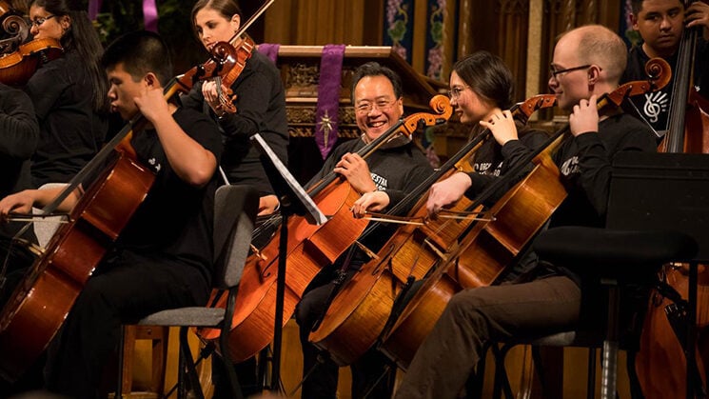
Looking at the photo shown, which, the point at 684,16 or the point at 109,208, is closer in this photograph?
the point at 109,208

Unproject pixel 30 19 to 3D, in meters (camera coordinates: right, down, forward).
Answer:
(-1.23, -0.68, 8.36)

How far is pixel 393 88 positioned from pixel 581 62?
2.26m

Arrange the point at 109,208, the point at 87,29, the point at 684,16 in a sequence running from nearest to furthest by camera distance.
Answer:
1. the point at 109,208
2. the point at 684,16
3. the point at 87,29

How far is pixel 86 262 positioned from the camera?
5.62m

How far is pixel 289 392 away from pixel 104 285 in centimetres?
264

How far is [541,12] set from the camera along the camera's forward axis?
11.8 meters

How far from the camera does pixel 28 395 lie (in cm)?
232

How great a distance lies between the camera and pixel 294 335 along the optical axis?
8570mm

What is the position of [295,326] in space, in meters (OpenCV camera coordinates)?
(-0.23, 0.50, 8.64)

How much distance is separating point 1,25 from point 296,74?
6.58ft

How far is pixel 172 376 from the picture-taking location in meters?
8.64

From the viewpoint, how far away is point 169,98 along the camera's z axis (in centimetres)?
619

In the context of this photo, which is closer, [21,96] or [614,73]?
[614,73]

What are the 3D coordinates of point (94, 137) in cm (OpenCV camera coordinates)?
(-100, -24, 845)

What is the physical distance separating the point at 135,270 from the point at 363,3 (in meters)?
7.05

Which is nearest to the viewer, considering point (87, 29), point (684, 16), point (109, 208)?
point (109, 208)

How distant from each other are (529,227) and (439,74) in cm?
655

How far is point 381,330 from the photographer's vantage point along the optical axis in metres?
6.60

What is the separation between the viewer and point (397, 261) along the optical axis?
674 cm

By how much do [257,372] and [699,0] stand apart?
2.15 metres

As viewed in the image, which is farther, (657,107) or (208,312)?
(657,107)

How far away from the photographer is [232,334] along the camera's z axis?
22.3ft
